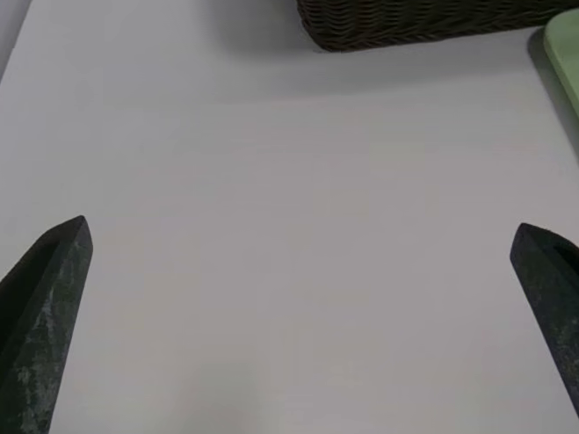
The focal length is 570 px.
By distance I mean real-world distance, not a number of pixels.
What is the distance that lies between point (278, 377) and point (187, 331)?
5.8 centimetres

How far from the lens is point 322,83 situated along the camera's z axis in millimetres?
434

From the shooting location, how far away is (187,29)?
488mm

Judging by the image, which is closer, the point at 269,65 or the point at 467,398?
the point at 467,398

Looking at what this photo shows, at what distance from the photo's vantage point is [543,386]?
0.281 m

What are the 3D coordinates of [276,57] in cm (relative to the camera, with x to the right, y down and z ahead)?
(-1.1, -12.5, 45.5)

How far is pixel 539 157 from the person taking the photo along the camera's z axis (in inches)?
14.77

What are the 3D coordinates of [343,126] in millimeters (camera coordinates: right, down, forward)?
(36, -62, 403)

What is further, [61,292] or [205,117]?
[205,117]

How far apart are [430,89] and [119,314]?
0.881ft

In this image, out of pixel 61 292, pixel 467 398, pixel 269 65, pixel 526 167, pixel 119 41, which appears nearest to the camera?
pixel 61 292

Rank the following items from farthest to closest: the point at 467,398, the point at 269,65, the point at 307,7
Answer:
the point at 269,65 → the point at 307,7 → the point at 467,398

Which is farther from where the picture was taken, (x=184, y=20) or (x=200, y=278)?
(x=184, y=20)

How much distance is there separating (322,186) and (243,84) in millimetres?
119

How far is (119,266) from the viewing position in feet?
1.108

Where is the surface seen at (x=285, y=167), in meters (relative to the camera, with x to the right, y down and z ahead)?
(-0.004, -0.032, 0.382)

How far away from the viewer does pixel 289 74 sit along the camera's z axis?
1.450 ft

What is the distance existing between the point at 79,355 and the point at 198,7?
33.2cm

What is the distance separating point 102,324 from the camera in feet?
1.029

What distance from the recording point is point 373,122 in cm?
40.3

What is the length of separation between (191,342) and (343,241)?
10.8 centimetres

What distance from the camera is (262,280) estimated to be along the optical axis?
0.327 m

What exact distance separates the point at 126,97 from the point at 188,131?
0.219 ft
